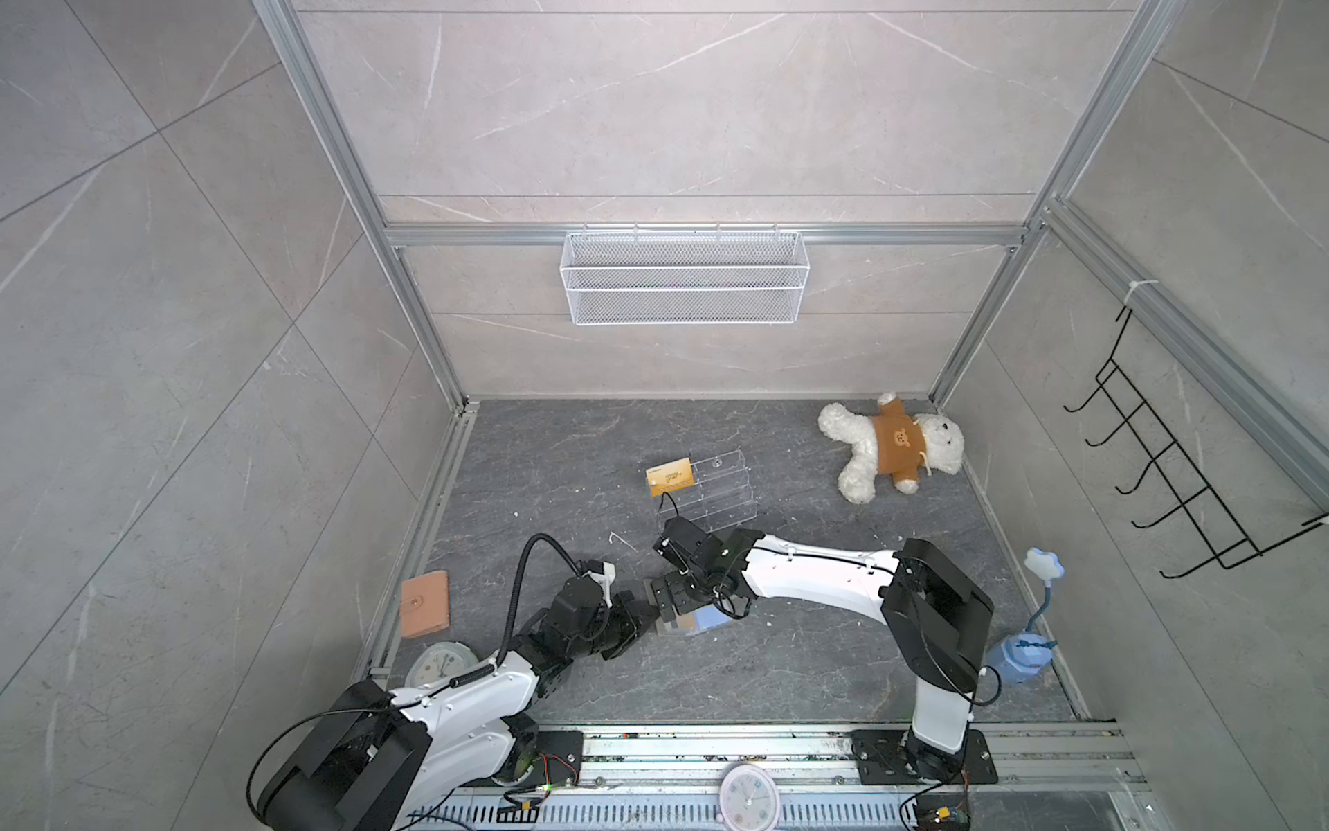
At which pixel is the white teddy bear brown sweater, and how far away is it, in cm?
(899, 447), 104.5 cm
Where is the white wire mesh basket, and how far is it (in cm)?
(599, 286), 90.0 cm
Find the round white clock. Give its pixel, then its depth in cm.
(749, 797), 70.0 cm
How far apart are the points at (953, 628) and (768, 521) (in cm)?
54.7
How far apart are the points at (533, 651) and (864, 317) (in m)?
0.92
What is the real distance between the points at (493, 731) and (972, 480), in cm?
106.9
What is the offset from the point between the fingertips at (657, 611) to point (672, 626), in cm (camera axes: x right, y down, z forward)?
2.6, 2.3, -0.5
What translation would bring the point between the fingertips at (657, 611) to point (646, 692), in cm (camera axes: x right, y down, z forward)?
-1.5, 11.8, -3.9
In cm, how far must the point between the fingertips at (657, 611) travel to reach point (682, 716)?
16.1
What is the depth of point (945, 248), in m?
0.98
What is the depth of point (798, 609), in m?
0.90
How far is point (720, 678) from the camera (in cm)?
82.9
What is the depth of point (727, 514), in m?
1.02
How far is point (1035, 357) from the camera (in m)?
0.96
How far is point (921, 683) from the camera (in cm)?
56.2
